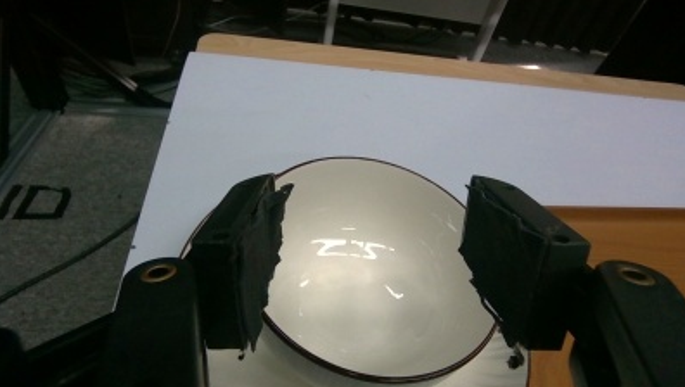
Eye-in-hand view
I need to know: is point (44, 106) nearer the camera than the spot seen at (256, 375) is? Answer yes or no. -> no
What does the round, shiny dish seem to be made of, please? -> Glazed ceramic
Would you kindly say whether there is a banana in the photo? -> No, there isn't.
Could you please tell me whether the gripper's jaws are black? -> Yes, they are.
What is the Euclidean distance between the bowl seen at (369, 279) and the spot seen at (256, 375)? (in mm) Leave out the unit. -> 83
